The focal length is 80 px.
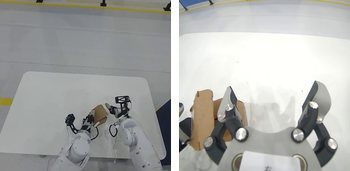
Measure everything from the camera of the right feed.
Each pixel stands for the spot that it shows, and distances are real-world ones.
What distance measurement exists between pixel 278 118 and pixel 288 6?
2.617 metres

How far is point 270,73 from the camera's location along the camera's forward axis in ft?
0.866

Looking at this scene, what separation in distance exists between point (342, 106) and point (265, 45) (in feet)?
1.095

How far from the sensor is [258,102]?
233 millimetres

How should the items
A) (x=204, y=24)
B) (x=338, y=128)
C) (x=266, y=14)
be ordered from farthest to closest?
(x=204, y=24)
(x=266, y=14)
(x=338, y=128)

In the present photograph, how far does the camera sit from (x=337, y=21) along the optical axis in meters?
1.299

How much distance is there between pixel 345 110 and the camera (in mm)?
191

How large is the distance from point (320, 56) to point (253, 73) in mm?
249

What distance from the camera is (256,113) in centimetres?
22.2

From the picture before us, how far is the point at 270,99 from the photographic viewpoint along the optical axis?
9.10 inches

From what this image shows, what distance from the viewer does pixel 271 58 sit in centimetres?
28.9

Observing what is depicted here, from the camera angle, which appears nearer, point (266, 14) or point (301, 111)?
point (301, 111)

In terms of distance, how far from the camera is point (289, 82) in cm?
24.3

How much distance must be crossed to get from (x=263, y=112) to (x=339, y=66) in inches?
11.53

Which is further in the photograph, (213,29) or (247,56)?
(213,29)

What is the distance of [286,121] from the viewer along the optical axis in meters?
0.204

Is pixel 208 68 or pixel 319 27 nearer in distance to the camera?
pixel 208 68

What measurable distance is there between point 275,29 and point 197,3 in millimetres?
3562

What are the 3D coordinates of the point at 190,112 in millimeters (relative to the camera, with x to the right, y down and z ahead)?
(-239, 89, 249)

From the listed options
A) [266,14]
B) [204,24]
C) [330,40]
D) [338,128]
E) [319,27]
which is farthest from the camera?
[204,24]

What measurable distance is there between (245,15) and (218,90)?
230.6cm

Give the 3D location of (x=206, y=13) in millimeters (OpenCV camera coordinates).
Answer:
(-1820, -2202, 2145)

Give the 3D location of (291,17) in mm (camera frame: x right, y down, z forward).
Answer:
(594, -1474, 1508)
